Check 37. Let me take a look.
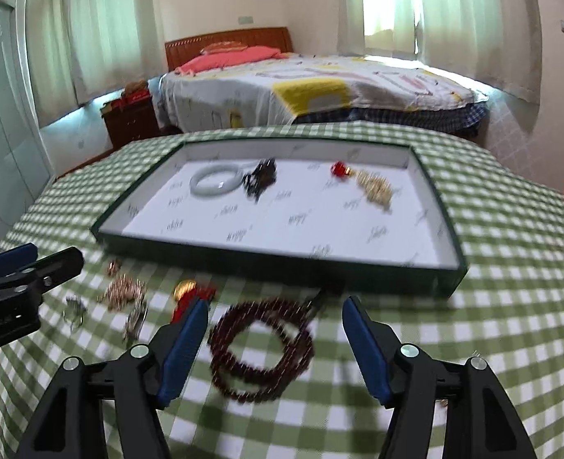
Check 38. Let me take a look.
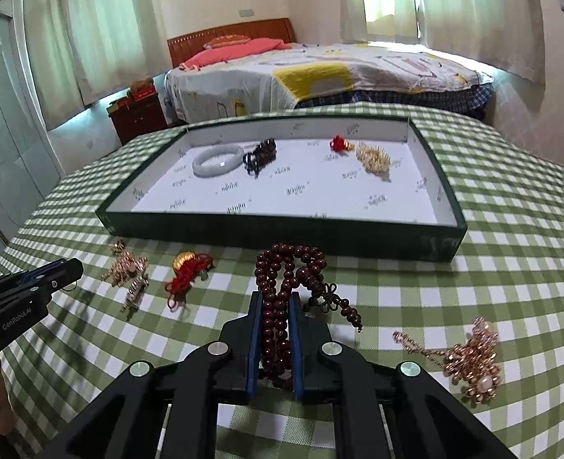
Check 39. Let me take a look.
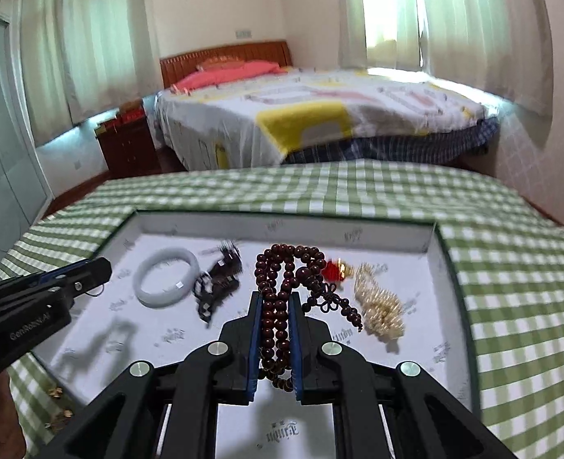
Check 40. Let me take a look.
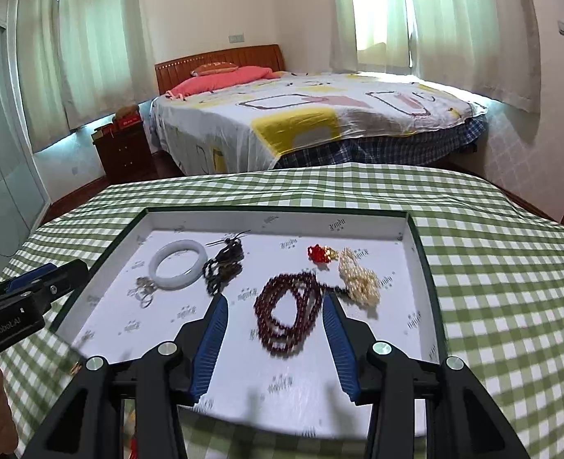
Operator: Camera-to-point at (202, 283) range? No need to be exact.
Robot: 24 centimeters
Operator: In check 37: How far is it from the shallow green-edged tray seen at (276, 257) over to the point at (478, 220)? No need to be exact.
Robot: 24 centimeters
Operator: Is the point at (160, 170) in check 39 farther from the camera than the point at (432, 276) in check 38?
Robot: yes
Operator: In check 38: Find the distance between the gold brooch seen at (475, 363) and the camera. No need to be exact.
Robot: 9 centimeters
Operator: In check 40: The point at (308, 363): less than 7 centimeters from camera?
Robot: no
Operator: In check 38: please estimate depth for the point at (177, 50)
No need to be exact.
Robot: 180 centimeters
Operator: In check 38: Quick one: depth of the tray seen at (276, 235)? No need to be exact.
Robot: 18 centimeters
